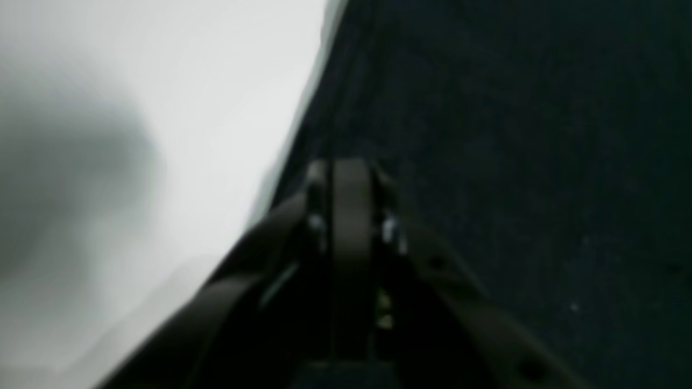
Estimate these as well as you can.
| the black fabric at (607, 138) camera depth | 9.0 in |
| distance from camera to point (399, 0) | 8.8 in |
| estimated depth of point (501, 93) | 8.8 in |
